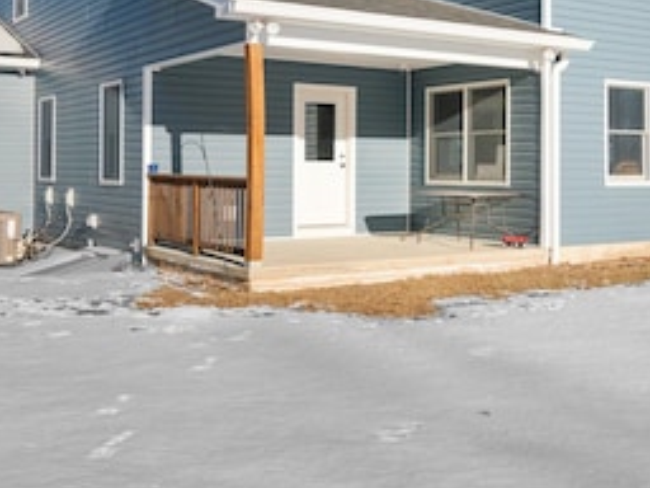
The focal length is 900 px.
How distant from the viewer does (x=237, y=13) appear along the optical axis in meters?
9.13

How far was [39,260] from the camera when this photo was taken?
42.1 feet

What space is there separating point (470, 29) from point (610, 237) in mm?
3831

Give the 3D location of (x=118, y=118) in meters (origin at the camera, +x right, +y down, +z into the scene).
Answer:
(-2.88, -1.79, 12.90)

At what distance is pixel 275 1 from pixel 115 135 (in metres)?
4.48

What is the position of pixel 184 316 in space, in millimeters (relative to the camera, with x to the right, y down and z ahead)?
(-1261, 640, 8484)

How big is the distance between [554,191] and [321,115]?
3659 mm

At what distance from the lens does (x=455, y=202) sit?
42.4 feet

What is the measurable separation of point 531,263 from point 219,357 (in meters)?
5.77

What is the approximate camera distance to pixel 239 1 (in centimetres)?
908

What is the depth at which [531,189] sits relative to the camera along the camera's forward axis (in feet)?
38.2

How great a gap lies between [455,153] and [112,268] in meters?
4.94

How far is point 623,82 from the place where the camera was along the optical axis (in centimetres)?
1222

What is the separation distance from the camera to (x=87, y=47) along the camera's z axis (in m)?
13.7

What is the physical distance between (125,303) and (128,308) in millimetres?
322

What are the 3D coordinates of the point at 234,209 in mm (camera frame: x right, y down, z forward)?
(-975, -393, 10082)

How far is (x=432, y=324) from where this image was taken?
798cm

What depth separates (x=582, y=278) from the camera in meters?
10.6
